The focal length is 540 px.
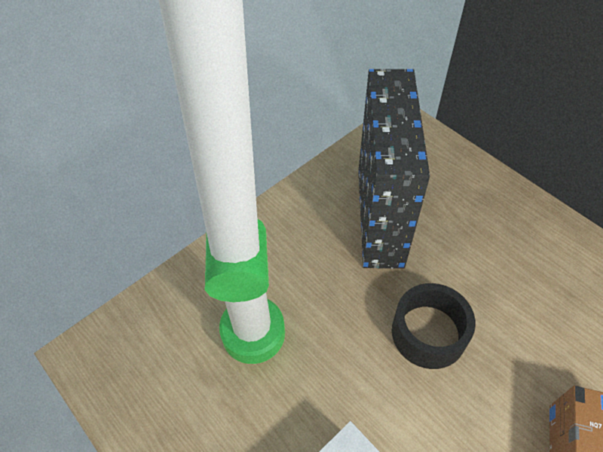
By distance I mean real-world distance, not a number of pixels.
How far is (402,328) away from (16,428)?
1.095m

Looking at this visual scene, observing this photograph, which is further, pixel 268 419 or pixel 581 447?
pixel 268 419

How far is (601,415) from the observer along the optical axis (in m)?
0.564

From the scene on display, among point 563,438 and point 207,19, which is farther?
point 563,438

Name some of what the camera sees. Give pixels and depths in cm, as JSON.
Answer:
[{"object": "box", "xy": [391, 168], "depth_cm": 59.8}]

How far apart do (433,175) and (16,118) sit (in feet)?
5.390

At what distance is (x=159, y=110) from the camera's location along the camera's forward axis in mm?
1920

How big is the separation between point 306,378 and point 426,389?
14.9 cm

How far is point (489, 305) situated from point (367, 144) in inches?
10.71

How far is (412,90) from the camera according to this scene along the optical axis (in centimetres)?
67.1

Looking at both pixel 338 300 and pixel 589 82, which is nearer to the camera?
pixel 338 300

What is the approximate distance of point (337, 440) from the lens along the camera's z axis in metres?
0.568

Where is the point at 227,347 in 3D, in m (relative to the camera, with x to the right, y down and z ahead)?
(-0.092, 0.151, 0.665)

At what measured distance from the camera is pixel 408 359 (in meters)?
0.677

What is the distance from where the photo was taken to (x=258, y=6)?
2272 mm

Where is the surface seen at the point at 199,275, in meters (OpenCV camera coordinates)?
(-0.144, 0.070, 0.758)

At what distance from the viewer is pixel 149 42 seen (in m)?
2.145

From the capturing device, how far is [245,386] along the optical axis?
0.666 metres
